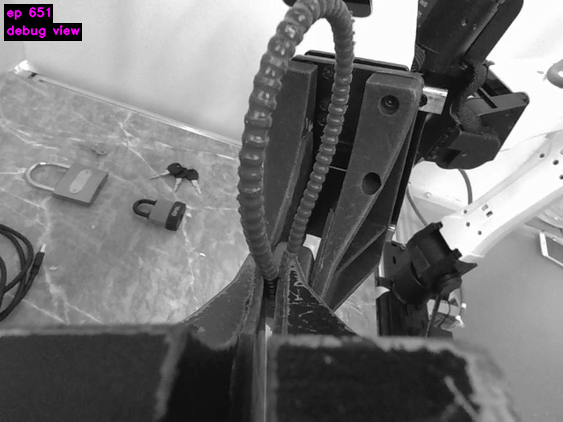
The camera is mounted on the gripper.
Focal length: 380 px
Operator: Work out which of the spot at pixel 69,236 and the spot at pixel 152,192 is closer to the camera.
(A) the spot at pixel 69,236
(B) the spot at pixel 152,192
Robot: A
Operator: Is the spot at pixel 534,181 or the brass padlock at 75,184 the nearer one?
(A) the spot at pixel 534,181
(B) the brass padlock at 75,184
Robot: A
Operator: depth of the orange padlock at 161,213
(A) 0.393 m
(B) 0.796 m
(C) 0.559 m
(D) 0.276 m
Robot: C
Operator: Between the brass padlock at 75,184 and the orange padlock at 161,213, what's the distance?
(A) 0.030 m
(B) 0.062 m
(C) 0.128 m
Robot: C
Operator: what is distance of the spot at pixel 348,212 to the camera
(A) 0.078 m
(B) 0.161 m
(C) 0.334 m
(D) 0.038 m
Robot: B
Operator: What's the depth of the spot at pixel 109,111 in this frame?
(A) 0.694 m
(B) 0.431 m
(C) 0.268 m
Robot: A
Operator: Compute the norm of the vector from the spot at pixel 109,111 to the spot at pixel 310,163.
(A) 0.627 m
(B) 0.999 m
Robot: A
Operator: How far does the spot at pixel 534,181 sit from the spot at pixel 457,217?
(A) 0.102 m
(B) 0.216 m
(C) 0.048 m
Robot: A
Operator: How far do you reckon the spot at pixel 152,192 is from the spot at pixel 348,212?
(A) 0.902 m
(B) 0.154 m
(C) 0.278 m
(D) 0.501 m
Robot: D
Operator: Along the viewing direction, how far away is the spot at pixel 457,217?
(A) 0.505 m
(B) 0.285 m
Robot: A
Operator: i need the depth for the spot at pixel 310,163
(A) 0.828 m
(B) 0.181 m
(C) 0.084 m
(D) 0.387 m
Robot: B
